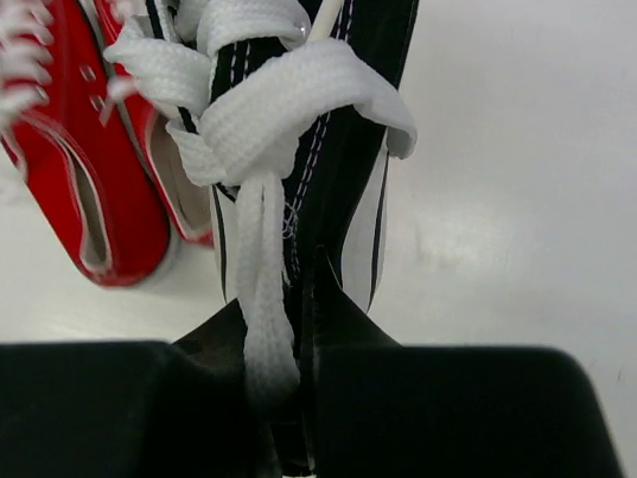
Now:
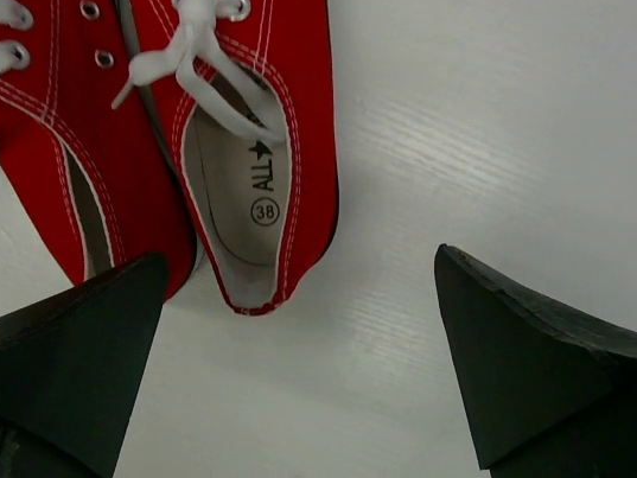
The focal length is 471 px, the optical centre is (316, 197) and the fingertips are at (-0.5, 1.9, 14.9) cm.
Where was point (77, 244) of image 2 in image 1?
[79, 225]
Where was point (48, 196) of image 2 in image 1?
[59, 193]
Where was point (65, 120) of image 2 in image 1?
[73, 137]
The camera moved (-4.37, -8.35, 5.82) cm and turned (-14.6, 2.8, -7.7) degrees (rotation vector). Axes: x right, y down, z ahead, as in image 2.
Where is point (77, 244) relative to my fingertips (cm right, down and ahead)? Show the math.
Same point in image 1: (79, 225)
Lens distortion: small
Without the rotation = (79, 225) rotated by (14.6, -2.8, 7.7) degrees = (49, 67)
Disparity in y = 67 - 244 = -177 px
Pixels from centre = 67 - 197 = -130 px
Depth = (focal length × move down - pixels from centre × move ahead) / disparity = (471 × (-8.35) - (-130) × 5.82) / (-177) = (-3932.85 - (-756.6)) / (-177) = -3176.25 / (-177) = 17.9 cm
Right of the camera = (x - centre x) × depth / focal length = (77 - 316) × 17.9 / 471 = -9.1 cm
Down from the camera = (y - centre y) × depth / focal length = (244 - 197) × 17.9 / 471 = 1.8 cm
From the fingertips = (right, down, depth) - fingertips = (-9.1, 1.8, 17.9) - (-0.5, 1.9, 14.9) = (-8.6, -0.1, 3.0) cm
Between the fingers? no
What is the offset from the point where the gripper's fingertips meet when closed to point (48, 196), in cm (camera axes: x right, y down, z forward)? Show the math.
Same point in image 1: (59, 193)
Lens distortion: small
Without the rotation = (59, 193) rotated by (14.6, -2.8, 7.7) degrees = (27, 29)
Disparity in y = 29 - 196 = -167 px
Pixels from centre = 29 - 197 = -168 px
Depth = (focal length × move down - pixels from centre × move ahead) / disparity = (471 × (-8.35) - (-168) × 5.82) / (-167) = (-3932.85 - (-977.76)) / (-167) = -2955.09 / (-167) = 17.7 cm
Right of the camera = (x - centre x) × depth / focal length = (48 - 316) × 17.7 / 471 = -10.1 cm
Down from the camera = (y - centre y) × depth / focal length = (196 - 197) × 17.7 / 471 = 0.0 cm
From the fingertips = (right, down, depth) - fingertips = (-10.1, 0.0, 17.7) - (-0.5, 1.9, 14.9) = (-9.6, -1.9, 2.8) cm
Between the fingers? no
